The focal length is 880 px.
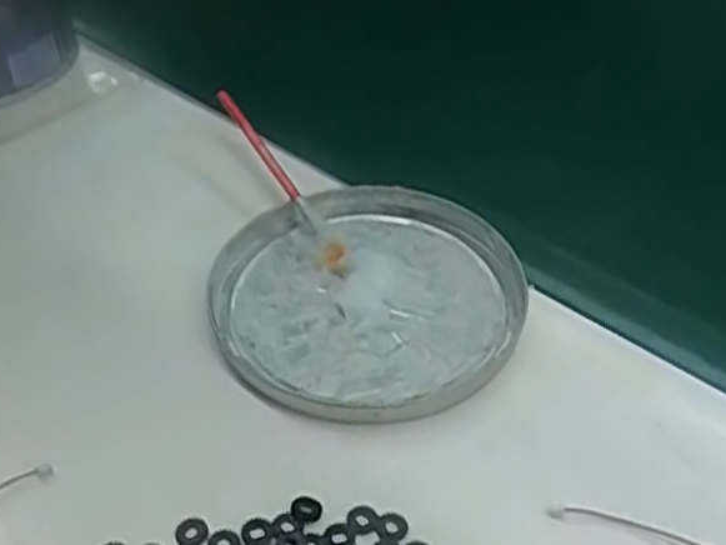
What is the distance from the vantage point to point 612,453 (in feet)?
1.036

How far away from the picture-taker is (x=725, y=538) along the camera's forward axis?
29.4 centimetres

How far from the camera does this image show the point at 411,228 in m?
0.413

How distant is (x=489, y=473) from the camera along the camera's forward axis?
312 millimetres

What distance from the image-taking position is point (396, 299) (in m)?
0.374

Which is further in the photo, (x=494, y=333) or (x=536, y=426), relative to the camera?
(x=494, y=333)

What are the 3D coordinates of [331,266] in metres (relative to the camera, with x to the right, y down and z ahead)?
(-0.014, -0.002, 0.387)

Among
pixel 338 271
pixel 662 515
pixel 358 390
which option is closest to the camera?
pixel 662 515

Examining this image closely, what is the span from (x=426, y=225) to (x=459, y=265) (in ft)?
0.095

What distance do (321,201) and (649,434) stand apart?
0.181 metres

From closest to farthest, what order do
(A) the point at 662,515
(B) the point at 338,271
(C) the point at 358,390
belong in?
(A) the point at 662,515 → (C) the point at 358,390 → (B) the point at 338,271

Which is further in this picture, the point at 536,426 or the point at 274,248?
the point at 274,248

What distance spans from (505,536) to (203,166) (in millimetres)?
249

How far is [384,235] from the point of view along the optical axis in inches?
16.07

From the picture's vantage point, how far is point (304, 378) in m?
0.343

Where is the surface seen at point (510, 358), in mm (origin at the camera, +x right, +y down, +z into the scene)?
(59, 34, 350)

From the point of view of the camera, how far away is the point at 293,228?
0.410 meters

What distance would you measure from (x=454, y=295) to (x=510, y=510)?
109 mm

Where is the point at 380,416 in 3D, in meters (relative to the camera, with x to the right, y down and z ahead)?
(0.006, 0.053, 0.324)

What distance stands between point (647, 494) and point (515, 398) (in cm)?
5.9

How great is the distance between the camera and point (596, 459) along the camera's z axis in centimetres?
31.4

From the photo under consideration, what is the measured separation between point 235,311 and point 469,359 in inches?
3.87

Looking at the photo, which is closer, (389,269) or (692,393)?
(692,393)
